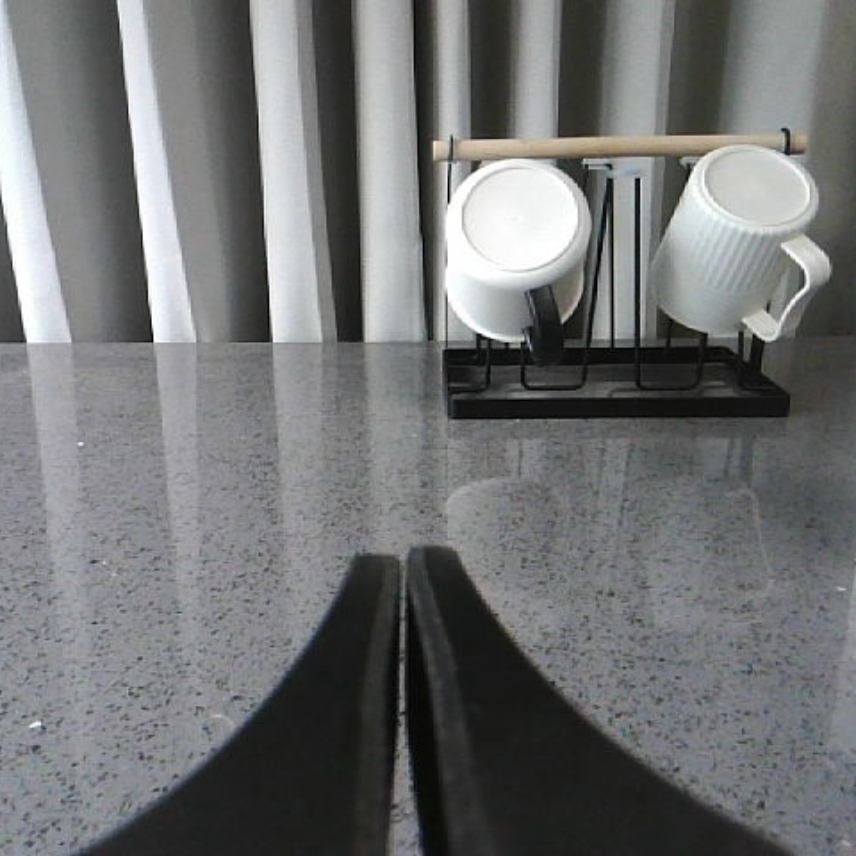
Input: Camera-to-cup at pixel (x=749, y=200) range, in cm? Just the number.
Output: 51.6
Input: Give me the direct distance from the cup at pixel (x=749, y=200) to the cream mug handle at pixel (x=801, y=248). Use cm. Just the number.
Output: 4.1
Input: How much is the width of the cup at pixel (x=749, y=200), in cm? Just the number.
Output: 9.6
